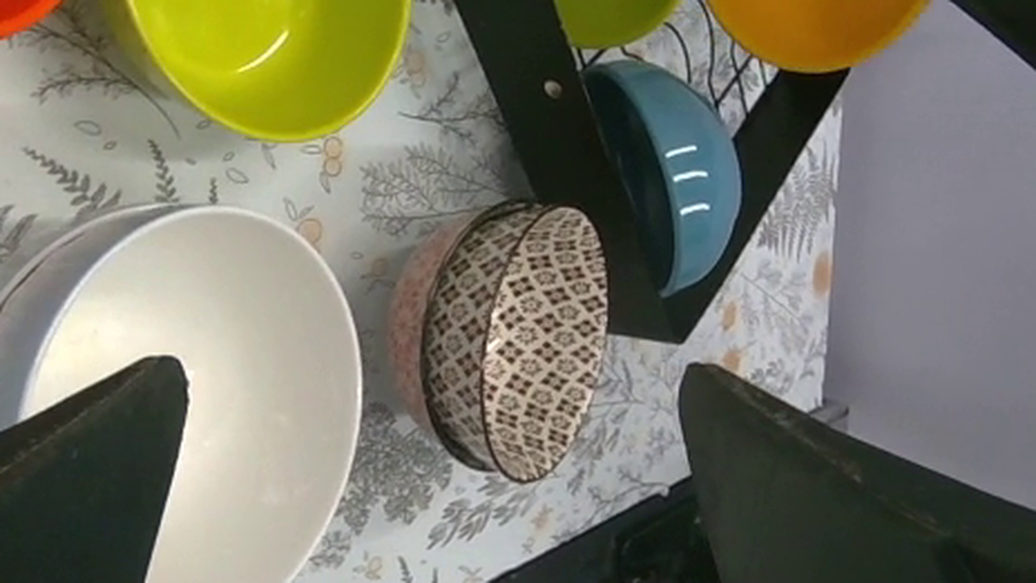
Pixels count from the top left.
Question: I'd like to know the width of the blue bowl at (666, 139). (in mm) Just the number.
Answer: 49

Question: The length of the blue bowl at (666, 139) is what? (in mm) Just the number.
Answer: 98

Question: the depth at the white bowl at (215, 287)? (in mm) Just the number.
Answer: 263

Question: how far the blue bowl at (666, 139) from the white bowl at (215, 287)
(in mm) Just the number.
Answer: 202

